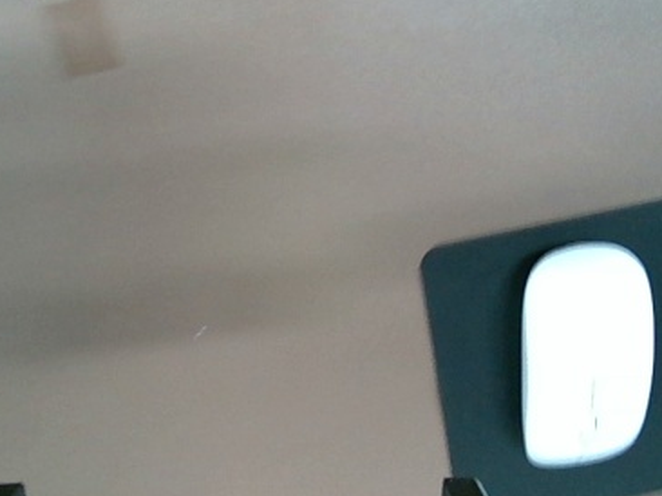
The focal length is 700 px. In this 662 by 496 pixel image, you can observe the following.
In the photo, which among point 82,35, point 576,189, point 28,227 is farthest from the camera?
point 576,189

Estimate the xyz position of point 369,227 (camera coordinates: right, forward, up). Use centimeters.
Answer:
(1.7, 31.0, 0.9)

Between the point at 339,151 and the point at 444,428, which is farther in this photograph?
the point at 444,428

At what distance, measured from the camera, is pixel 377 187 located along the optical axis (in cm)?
30.4

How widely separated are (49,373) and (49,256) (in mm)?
58

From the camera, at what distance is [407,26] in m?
0.282

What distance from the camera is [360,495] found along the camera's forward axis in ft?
1.171

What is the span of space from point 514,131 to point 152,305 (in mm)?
175

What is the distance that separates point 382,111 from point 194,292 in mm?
114

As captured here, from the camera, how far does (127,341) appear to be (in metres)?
0.315

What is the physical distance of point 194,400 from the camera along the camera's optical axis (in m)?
0.329

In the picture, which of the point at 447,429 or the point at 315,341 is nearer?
the point at 315,341

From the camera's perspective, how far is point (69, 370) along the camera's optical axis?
317 mm

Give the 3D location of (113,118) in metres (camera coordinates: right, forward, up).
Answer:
(-0.090, 0.281, 0.053)

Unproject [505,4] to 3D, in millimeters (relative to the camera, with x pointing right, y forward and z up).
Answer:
(70, 283, 98)

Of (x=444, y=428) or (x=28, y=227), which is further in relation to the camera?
(x=444, y=428)

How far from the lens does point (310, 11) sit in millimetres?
276

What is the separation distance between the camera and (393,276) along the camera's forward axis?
0.319 meters

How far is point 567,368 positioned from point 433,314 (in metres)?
0.063

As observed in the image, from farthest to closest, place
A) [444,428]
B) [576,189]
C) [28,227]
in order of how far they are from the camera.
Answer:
[444,428]
[576,189]
[28,227]

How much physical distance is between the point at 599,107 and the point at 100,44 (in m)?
0.209

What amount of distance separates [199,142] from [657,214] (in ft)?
0.672

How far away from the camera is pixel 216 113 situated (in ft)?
0.937
